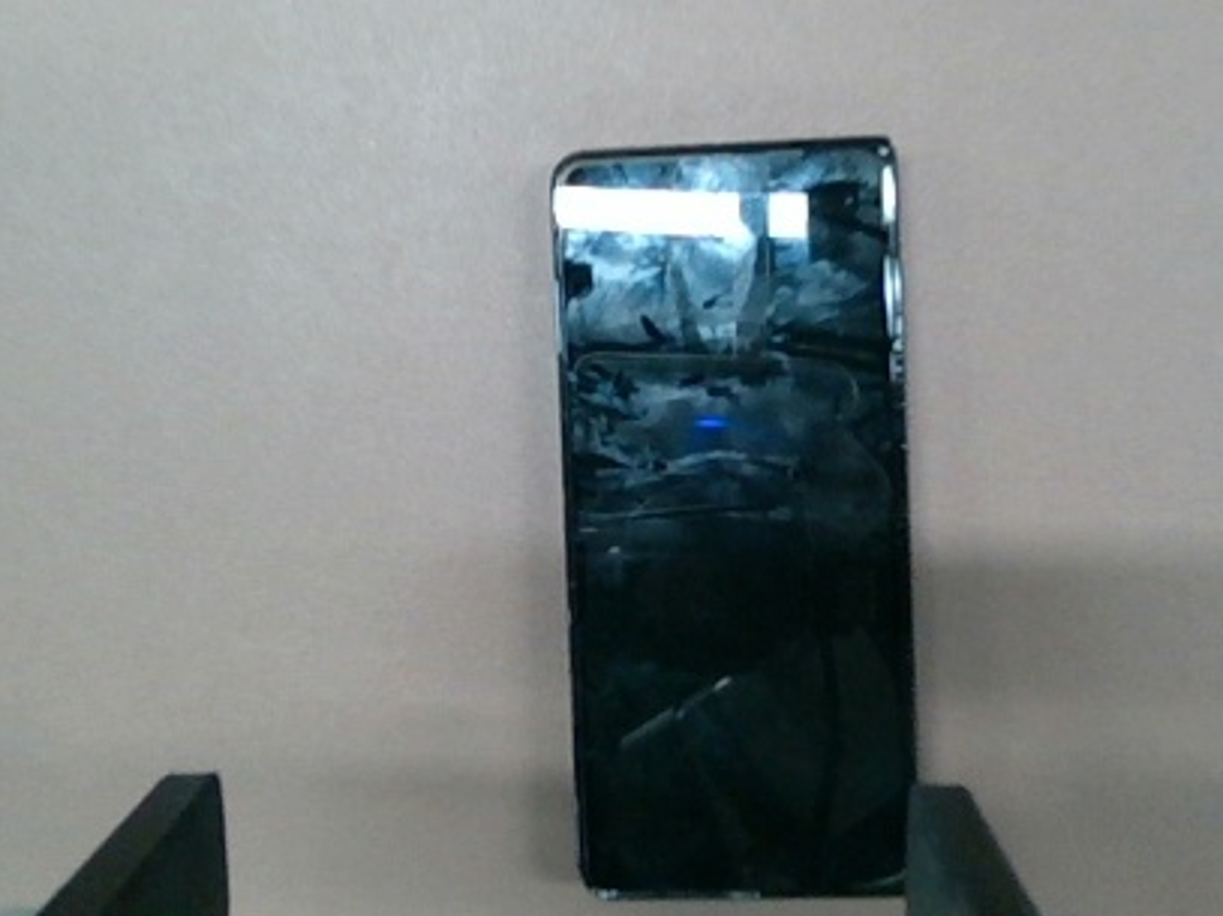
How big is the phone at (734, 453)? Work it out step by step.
True size ≈ 14.9 cm
Endpoints: (723, 146), (752, 897)
Size in pixels = √((752 - 723)² + (897 - 146)²) = 752 px
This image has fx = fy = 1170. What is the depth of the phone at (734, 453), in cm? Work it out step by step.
Depth = focal length · true size / size in pixels = 1170 · 14.9 / 752 = 23.2 cm
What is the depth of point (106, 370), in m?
0.253
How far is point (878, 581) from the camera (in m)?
0.229
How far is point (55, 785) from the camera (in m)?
0.256
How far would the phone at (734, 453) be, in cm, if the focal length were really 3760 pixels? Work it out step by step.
Depth = focal length · true size / size in pixels = 3760 · 14.9 / 752 = 74.5 cm
